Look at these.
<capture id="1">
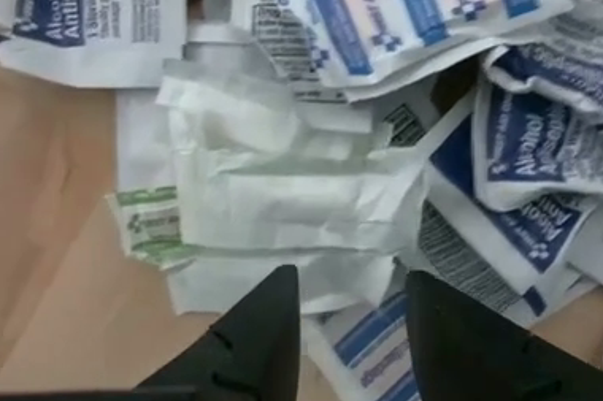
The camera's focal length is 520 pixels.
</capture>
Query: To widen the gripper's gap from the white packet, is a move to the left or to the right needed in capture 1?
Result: Right
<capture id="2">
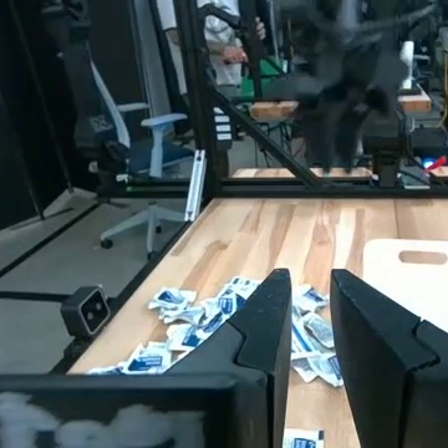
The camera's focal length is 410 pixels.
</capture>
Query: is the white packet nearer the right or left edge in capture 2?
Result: Right
